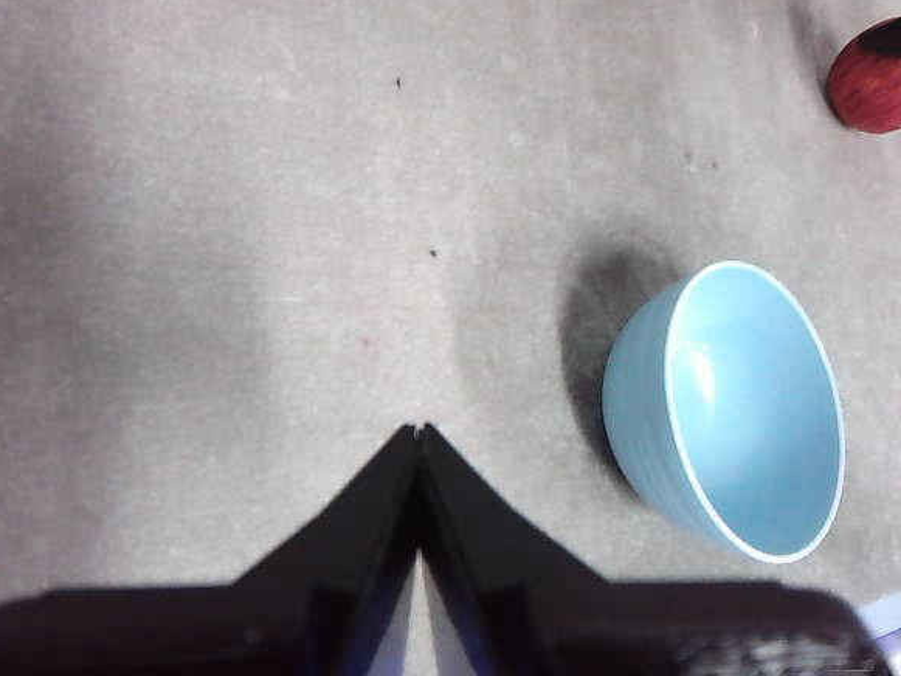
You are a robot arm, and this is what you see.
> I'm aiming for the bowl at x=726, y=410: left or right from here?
right
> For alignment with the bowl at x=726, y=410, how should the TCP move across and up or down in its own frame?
5.9 in right; 3.8 in down
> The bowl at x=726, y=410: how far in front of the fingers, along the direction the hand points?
7.8 in
